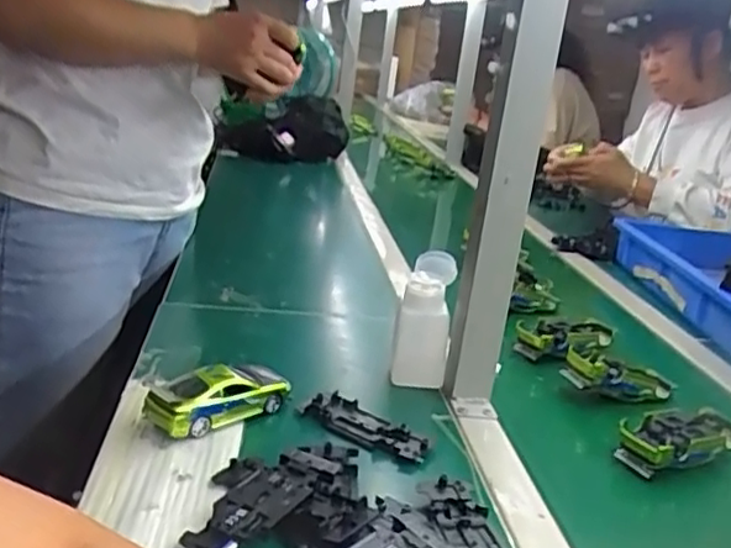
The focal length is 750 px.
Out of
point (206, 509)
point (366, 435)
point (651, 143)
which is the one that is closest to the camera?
point (206, 509)

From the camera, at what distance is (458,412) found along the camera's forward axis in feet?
2.336

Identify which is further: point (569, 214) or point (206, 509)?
point (569, 214)

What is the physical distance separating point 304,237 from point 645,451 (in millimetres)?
1364

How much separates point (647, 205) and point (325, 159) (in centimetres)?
80.2

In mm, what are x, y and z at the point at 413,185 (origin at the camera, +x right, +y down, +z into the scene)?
(134, -248, 2105)

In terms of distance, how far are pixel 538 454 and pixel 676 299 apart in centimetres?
38.2

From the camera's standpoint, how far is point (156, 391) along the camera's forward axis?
620 mm

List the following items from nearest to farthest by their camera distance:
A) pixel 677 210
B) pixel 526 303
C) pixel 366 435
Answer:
pixel 366 435 → pixel 526 303 → pixel 677 210

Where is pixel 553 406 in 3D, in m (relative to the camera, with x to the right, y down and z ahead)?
(0.209, 0.147, 0.834)

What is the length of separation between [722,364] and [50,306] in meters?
0.810

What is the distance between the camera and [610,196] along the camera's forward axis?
158.1cm

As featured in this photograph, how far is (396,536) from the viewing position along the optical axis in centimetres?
50.1

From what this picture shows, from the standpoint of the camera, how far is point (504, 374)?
2.928 feet

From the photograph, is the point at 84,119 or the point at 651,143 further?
the point at 651,143

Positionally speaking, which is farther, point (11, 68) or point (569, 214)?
point (569, 214)

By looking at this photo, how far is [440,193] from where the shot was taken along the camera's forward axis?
2015 mm

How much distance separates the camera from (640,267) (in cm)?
116.5

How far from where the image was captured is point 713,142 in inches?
58.36

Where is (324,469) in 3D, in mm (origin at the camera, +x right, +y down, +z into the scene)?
(-31, 145, 561)

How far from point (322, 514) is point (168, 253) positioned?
63.6 centimetres

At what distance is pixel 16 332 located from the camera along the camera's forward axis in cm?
89.1

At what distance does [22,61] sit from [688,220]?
1096mm
